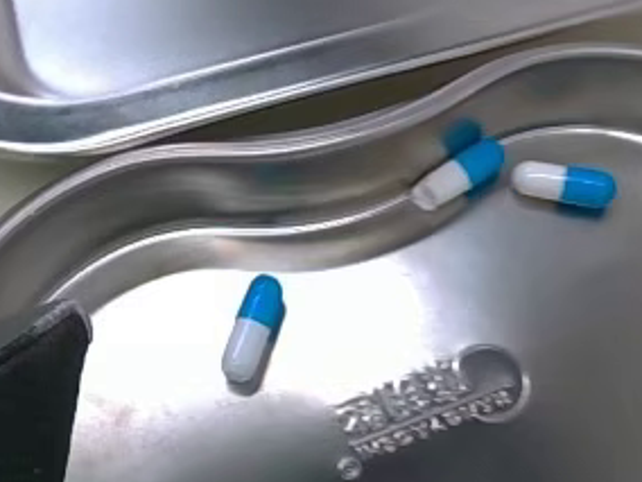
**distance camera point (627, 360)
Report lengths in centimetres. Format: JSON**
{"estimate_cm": 16.9}

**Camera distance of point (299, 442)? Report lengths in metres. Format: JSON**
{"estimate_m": 0.164}

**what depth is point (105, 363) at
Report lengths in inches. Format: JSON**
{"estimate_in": 6.7}

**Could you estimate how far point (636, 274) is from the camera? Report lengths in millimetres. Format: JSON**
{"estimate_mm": 177}

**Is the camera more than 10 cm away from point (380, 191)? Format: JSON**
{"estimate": true}

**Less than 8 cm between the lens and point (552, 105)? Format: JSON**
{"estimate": false}

